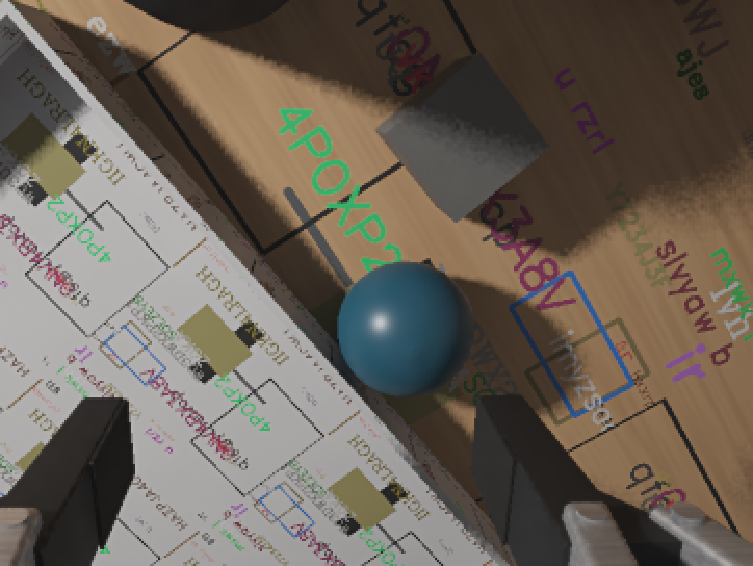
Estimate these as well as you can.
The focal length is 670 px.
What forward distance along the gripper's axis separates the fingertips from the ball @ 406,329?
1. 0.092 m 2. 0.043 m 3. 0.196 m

2.

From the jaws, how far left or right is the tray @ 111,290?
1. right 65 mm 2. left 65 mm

2.

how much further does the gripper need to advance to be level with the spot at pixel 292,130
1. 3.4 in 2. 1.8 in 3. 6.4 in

1.

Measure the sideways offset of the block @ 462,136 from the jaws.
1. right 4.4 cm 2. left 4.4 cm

1.

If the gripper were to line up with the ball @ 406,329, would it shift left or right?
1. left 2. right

2.

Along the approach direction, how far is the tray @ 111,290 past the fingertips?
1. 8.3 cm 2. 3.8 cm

1.

